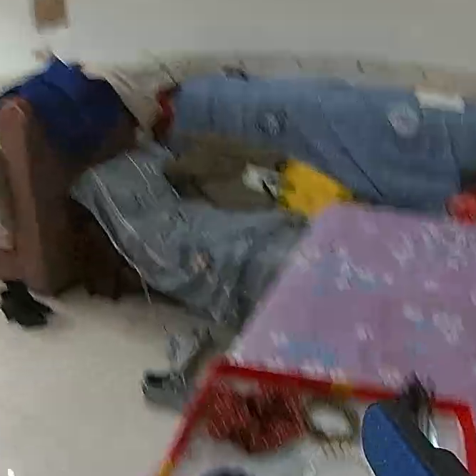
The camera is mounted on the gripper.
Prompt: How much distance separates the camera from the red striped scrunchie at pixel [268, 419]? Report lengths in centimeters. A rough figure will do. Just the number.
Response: 36

